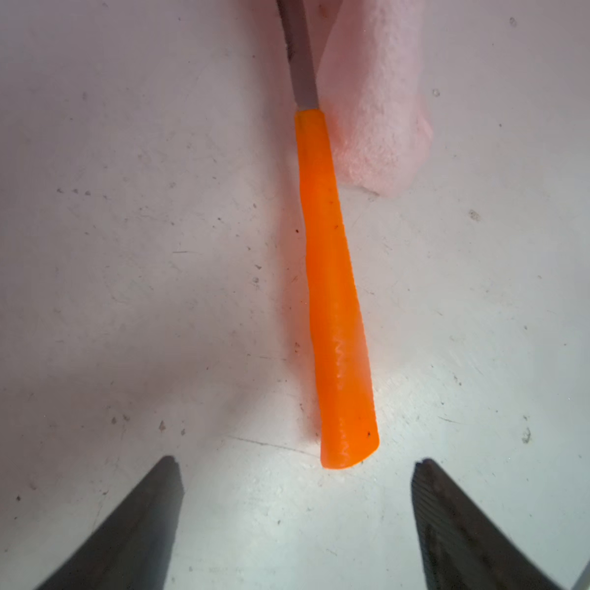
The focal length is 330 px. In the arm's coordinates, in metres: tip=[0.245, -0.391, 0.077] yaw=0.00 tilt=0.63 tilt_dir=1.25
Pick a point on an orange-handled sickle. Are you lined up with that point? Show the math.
Orange-handled sickle: at (335, 285)
Where the gripper would land if it went straight down: (262, 420)
Gap right in the picture ≈ 0.026 m
Gap up in the picture ≈ 0.057 m
Picture right, in the arm's axes = (cos(yaw), sin(yaw)) = (cos(0.00), sin(0.00)) = (1.000, 0.000)
Picture up, in the arm's axes = (-sin(yaw), cos(yaw)) = (0.000, 1.000)
Move = gap right × picture right + gap up × picture up = 0.026 × (1.000, 0.000) + 0.057 × (0.000, 1.000) = (0.026, 0.057) m
Goal = tip + move = (0.245, -0.391) + (0.026, 0.057) = (0.271, -0.334) m
Distance to move = √(0.026² + 0.057²) = 0.063 m
Lined up (within 0.02 m)? 0.063 ≥ 0.02, so no
